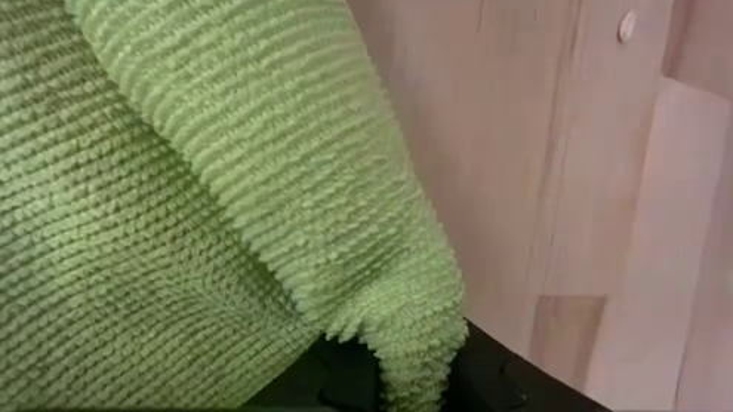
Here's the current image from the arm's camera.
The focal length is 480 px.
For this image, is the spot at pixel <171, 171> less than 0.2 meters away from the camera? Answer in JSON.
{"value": true}
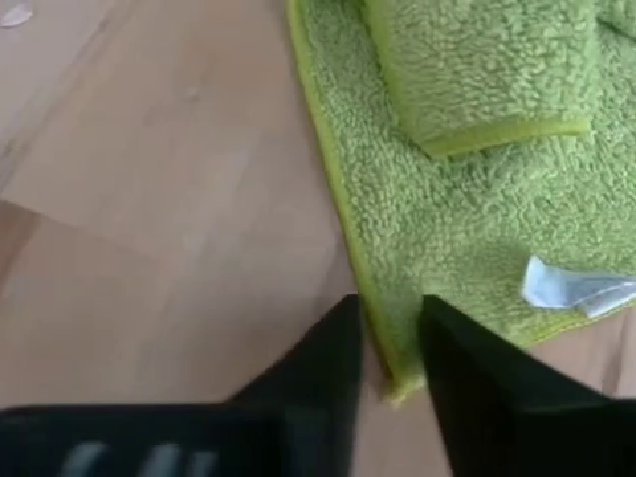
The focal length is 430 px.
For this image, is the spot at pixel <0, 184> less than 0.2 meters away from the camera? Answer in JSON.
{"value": true}
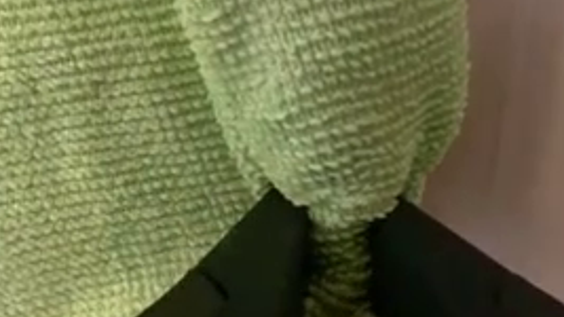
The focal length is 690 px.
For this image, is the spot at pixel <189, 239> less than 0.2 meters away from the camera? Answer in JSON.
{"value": true}
